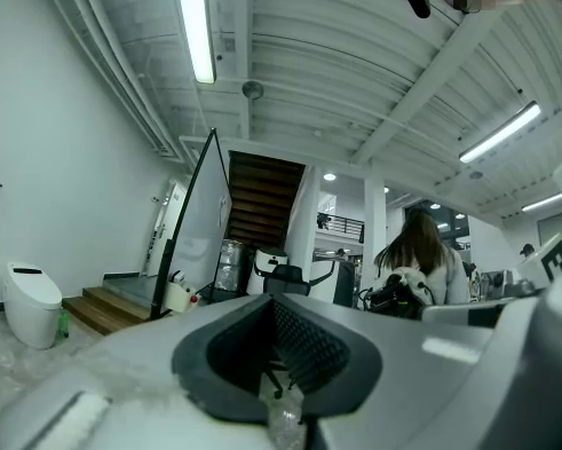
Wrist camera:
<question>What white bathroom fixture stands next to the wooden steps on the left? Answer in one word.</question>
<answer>Toilet</answer>
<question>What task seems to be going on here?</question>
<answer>No clear task is visible.</answer>
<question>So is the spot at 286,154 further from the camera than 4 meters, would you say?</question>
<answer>No.</answer>
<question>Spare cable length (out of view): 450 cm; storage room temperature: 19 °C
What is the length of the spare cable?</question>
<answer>The spare cable is 450 cm long.</answer>
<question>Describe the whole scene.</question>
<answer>This is a wide, distorted view of an indoor workspace with white walls, a white beamed ceiling and long bright lights. A white toilet, some wooden steps and a tilted board are on the left, with a dark staircase behind them. On the right, a person with long hair is near some equipment, and a grey surface with a dark opening fills the foreground.</answer>
